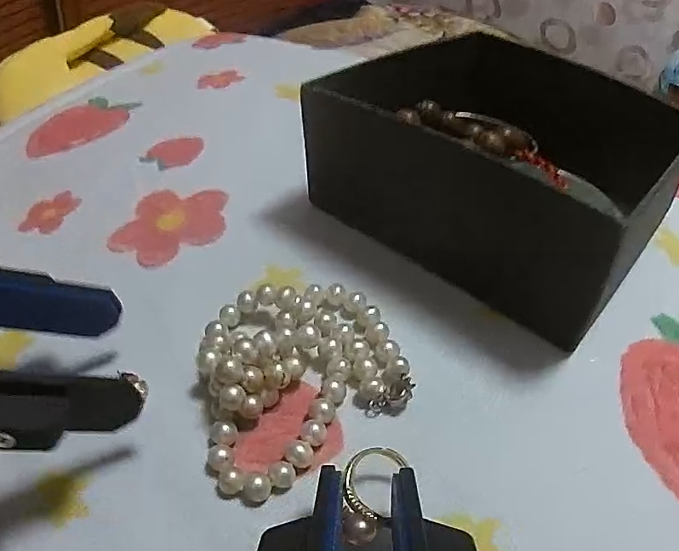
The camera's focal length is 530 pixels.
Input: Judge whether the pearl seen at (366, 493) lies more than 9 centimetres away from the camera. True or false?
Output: true
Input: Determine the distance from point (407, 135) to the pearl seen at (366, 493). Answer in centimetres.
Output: Roughly 11.1 centimetres.
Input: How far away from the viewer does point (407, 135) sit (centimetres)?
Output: Depth: 16.7 centimetres.
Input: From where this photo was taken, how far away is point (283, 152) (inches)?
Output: Maybe 10.4 inches.
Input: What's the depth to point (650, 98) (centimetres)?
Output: I'd estimate 20.3 centimetres.
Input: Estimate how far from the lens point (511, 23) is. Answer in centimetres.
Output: Point (511, 23) sits about 188.7 centimetres away.
